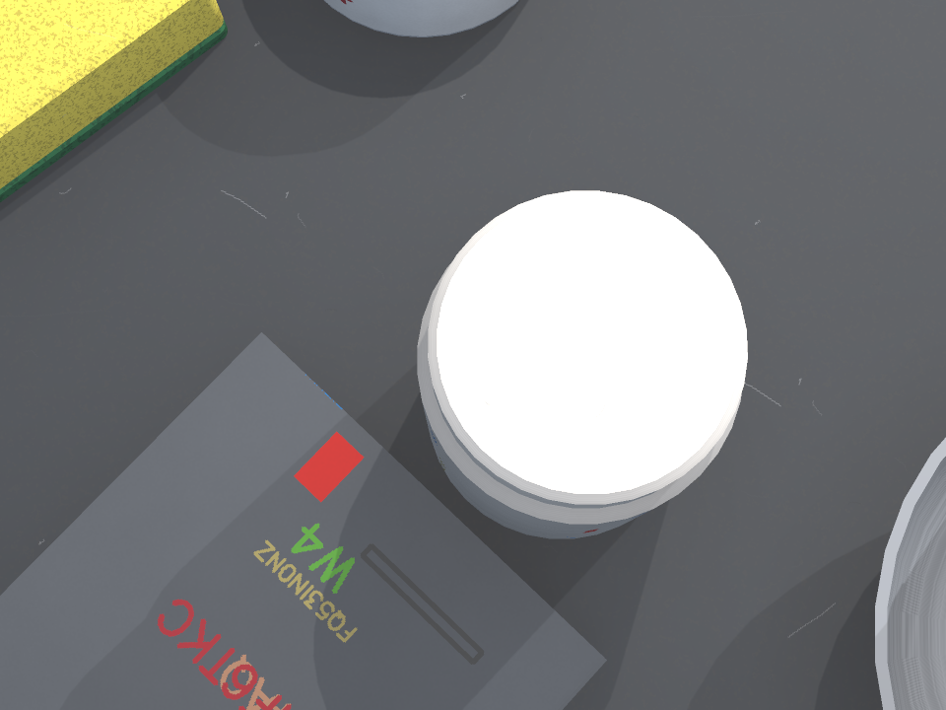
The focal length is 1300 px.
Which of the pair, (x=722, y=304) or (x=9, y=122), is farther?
(x=9, y=122)

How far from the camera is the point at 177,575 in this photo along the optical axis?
345 mm

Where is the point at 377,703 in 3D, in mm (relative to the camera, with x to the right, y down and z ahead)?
(-25, 91, 339)

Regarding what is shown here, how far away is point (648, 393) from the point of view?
10.84 inches

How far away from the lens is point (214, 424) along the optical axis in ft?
1.156

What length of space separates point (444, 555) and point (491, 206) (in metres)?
0.105

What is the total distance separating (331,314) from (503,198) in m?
0.061

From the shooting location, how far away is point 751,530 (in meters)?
0.365

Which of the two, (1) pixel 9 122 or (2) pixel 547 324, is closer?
(2) pixel 547 324

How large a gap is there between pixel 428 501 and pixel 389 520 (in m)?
0.011

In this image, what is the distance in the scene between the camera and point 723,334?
27.8cm

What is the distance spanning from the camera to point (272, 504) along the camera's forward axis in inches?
13.71

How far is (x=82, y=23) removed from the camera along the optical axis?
0.356 metres

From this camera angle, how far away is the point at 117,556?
0.346 metres

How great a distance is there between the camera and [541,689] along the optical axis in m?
0.339

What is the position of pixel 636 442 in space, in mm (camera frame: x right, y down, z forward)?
(34, 18, 273)

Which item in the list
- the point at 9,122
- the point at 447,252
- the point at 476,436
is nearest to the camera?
the point at 476,436

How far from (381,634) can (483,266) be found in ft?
0.375

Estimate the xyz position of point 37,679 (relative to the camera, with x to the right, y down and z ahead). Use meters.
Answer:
(-0.114, 0.085, 0.340)

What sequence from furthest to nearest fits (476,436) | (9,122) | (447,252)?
(447,252)
(9,122)
(476,436)

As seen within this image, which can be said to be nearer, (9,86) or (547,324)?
(547,324)

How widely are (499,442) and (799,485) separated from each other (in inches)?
5.09

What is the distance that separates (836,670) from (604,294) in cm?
14.6
